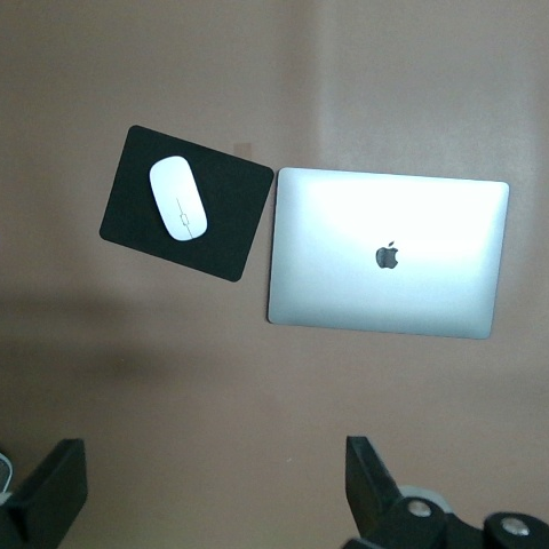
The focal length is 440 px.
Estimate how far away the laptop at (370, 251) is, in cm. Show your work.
Physical span ≈ 29.9 cm
Endpoints: (273, 244), (498, 261)
Span in the image = sqrt((498 - 273)^2 + (261 - 244)^2) = 226 px
Distance from the camera = focal length * physical span / span in the image = 440 * 29.9 / 226 = 58.2 cm
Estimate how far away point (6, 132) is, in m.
0.61
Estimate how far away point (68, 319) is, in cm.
63.7
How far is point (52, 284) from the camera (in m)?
0.63
